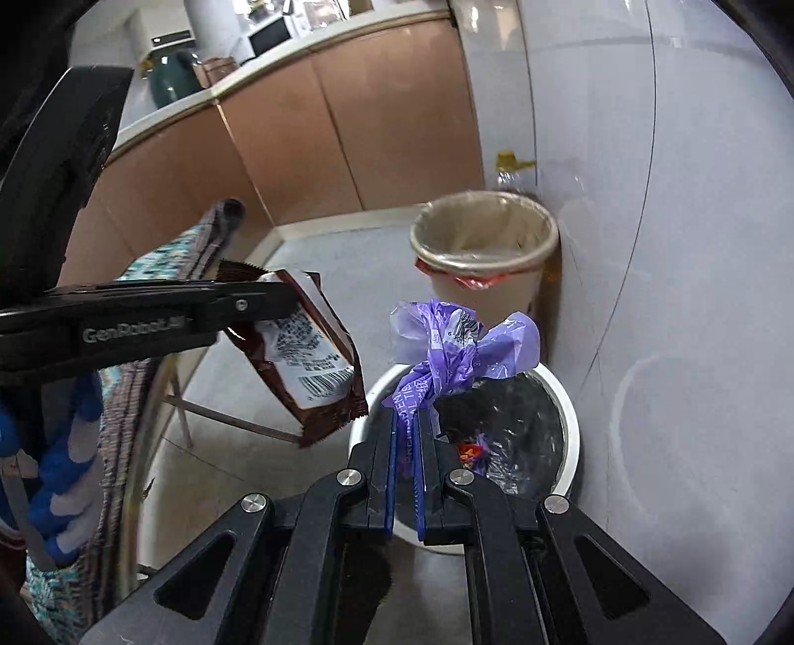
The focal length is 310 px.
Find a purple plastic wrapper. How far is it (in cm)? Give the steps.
Position in the image: (439, 332)
Edge pixels: (400, 303), (466, 389)
Span in pixels = √((466 - 400)² + (389 - 303)²) = 108 px
Physical span ≈ 5.1 cm
Depth = focal length · physical span / span in pixels = 310 · 5.1 / 108 = 14.6 cm
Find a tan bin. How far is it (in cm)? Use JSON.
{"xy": [484, 247], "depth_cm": 65.4}
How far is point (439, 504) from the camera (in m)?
0.069
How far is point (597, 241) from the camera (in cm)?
27.1
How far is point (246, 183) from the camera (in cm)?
99.5
